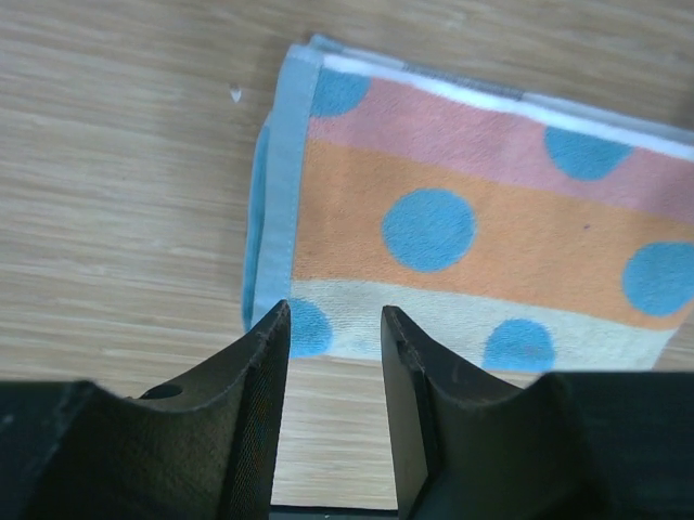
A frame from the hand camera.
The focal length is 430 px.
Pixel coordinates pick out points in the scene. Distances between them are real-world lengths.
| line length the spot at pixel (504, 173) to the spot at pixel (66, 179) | 21 centimetres |
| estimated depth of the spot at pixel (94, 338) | 23 centimetres |
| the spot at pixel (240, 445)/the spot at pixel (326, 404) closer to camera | the spot at pixel (240, 445) |
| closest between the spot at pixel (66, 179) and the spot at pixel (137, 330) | the spot at pixel (66, 179) |
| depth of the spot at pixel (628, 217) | 22 centimetres |
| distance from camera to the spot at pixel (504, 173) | 20 centimetres |
